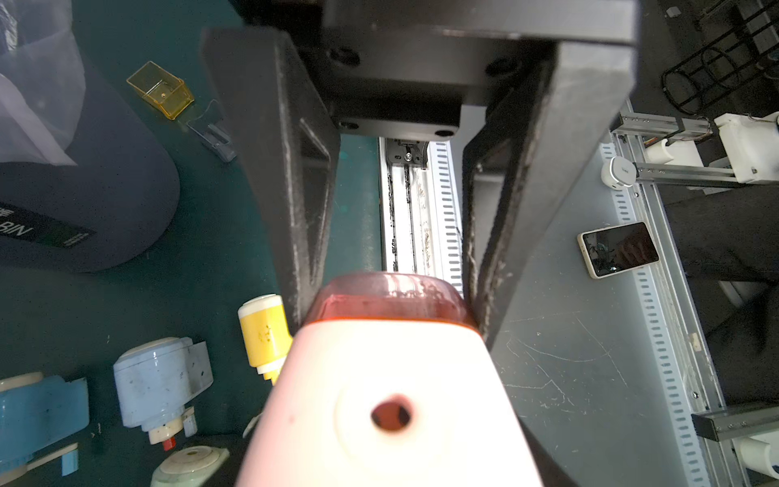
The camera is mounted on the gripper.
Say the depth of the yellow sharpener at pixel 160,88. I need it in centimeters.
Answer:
39.4 cm
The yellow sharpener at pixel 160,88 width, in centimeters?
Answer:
4.9 cm
